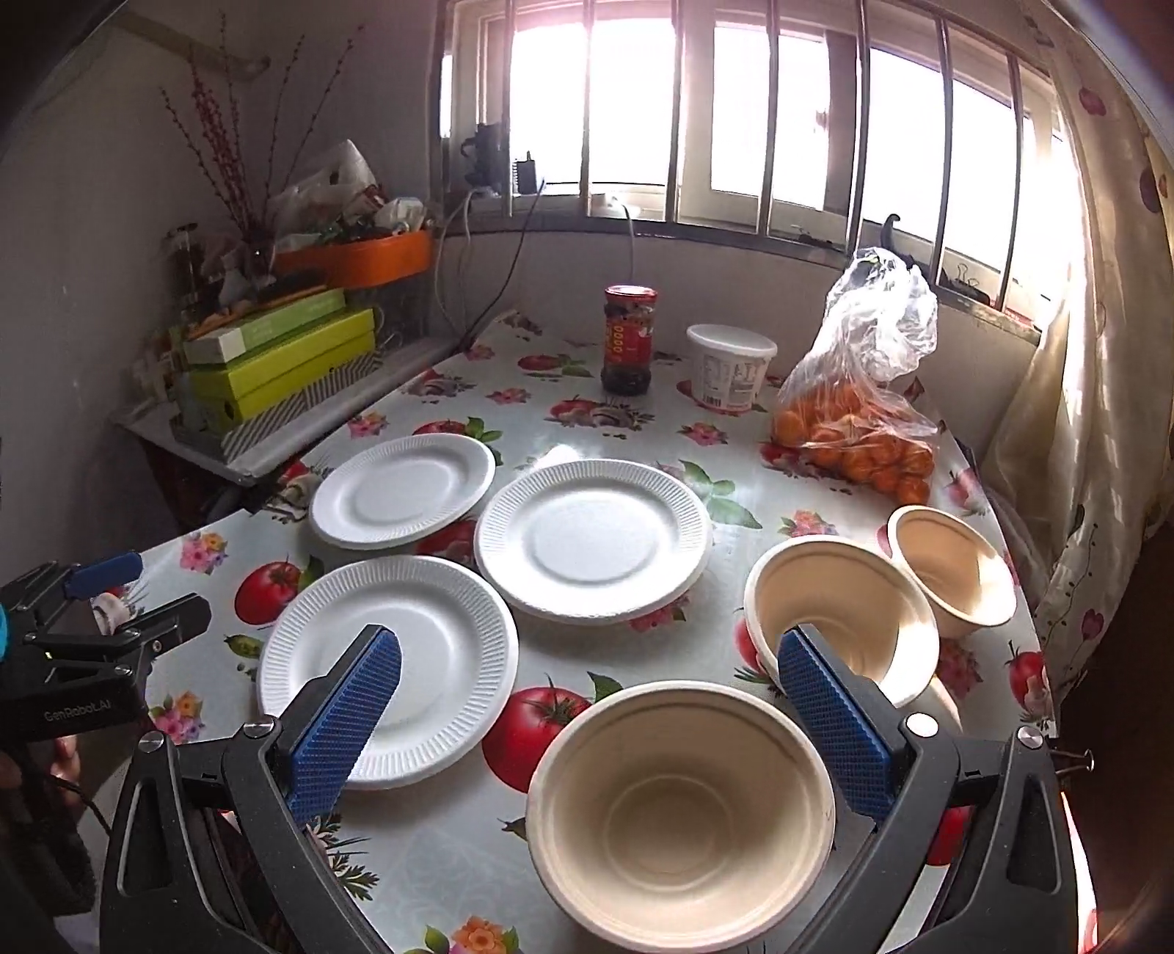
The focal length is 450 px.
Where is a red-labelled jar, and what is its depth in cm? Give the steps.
Location: (629, 312)
Endpoints: (605, 339), (652, 341)
Size in pixels = √((652 − 605)² + (341 − 339)²) = 47 px
True size ≈ 5.8 cm
Distance from the camera = focal length × true size / size in pixels = 450 × 5.8 / 47 = 55.5 cm
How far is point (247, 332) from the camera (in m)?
0.446
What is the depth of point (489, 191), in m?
0.650
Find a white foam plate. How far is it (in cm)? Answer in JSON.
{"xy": [405, 488], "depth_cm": 39.4}
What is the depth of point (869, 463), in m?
0.406
